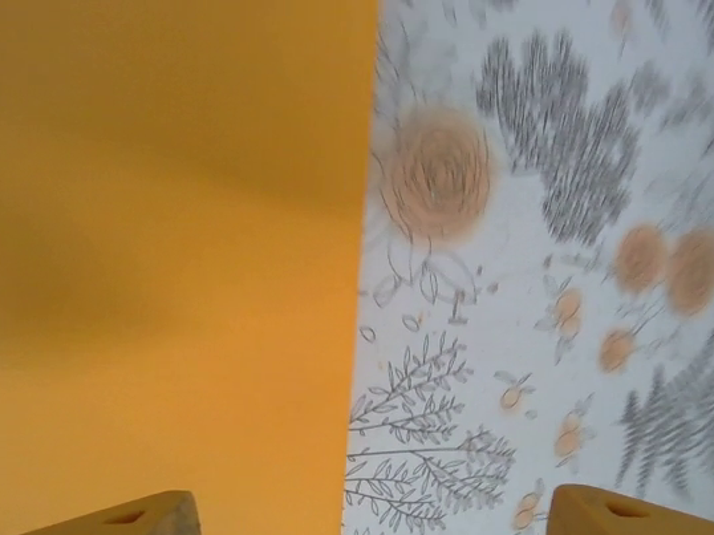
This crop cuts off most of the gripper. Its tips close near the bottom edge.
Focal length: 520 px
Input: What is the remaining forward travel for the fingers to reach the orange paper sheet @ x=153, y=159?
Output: 5.3 centimetres
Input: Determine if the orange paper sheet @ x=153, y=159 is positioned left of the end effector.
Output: yes
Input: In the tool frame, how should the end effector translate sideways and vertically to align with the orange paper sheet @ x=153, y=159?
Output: 5.0 centimetres left, then 5.3 centimetres up
